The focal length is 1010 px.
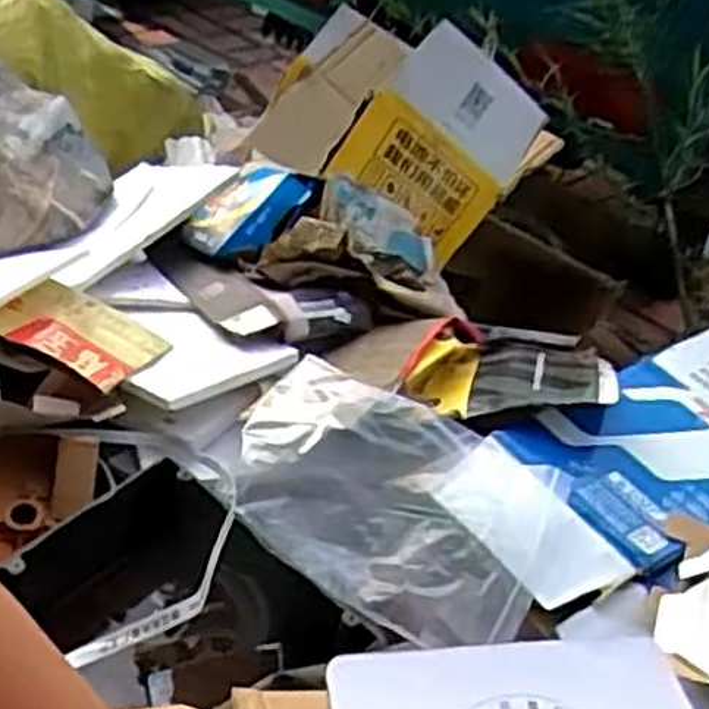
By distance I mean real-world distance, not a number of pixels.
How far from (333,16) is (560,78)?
0.45 meters

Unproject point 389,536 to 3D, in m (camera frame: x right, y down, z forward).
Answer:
(0.029, 0.155, 0.858)

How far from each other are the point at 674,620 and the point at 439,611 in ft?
0.58

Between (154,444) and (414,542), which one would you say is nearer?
(414,542)

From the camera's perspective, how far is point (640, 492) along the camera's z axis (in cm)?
90.7

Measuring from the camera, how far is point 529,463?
92.0 cm

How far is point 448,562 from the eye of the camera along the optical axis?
837 millimetres

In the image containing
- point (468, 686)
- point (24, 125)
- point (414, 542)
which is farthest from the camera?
point (24, 125)

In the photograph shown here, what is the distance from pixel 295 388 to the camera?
0.93 m

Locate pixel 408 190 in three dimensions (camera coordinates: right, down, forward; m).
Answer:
(0.065, -0.203, 1.274)

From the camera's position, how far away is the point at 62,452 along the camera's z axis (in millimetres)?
925

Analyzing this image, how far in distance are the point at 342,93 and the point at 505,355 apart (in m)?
0.67

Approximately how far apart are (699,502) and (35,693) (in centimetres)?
68.7

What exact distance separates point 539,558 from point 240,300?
43.0cm

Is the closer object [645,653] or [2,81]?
[645,653]

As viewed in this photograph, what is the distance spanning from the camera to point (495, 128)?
4.313ft

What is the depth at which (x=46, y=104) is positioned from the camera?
1.28 meters

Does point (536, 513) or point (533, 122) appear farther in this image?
point (533, 122)

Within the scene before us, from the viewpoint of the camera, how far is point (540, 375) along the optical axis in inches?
39.93

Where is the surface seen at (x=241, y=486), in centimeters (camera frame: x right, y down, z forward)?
(-10.2, 12.0, 90.4)

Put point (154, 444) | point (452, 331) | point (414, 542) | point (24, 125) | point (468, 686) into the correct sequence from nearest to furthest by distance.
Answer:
point (468, 686), point (414, 542), point (154, 444), point (452, 331), point (24, 125)

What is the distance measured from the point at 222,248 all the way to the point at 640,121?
60.3cm

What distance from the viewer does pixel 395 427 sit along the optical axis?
903 millimetres
